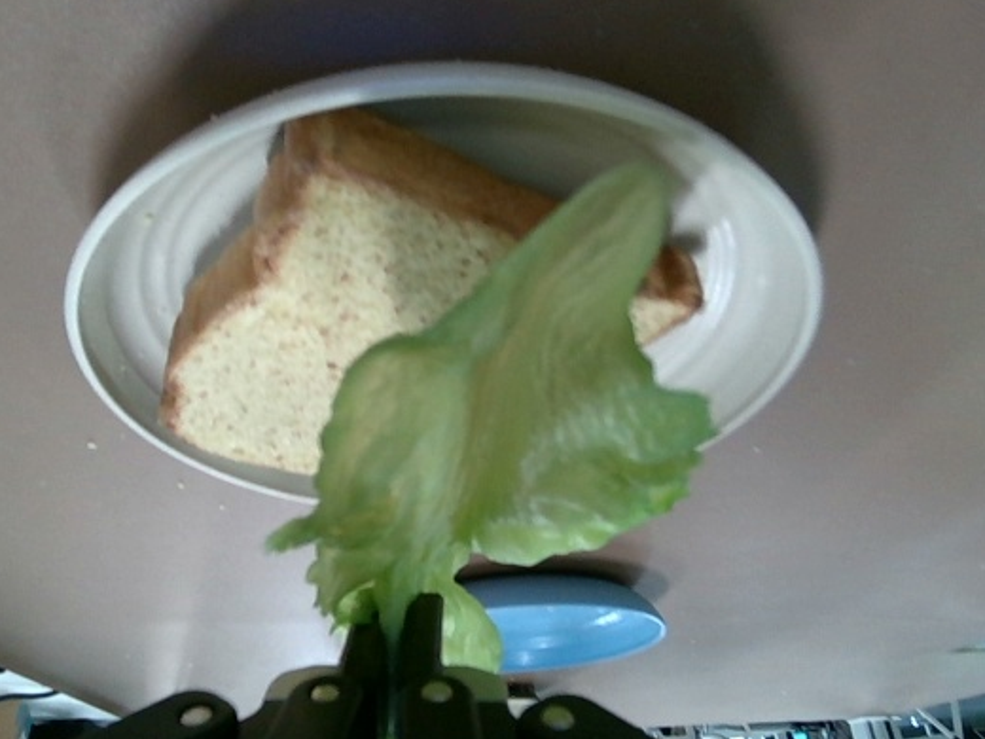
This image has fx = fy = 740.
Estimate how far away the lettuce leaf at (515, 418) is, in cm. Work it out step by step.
Actual size ≈ 5.7 cm
Opposite edges: (432, 327), (620, 532)
Size in pixels = √((620 − 432)² + (532 − 327)²) = 278 px
Depth = focal length × actual size / size in pixels = 740 × 5.7 / 278 = 15.2 cm
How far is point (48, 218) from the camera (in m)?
0.186
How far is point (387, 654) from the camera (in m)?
0.138
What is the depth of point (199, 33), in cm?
14.4
